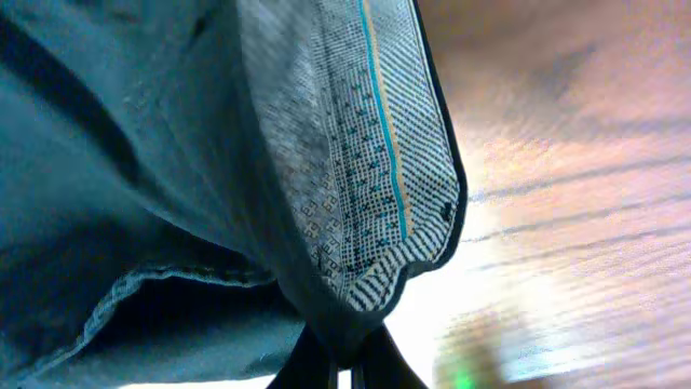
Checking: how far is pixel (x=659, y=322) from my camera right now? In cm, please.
about 17.6 cm

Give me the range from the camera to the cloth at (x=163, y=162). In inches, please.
about 7.3 in

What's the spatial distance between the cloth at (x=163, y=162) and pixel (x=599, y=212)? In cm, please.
about 21.9 cm

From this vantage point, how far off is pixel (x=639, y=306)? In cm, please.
about 17.5 cm

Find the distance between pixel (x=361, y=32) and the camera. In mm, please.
about 138 mm

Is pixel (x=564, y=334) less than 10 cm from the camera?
no

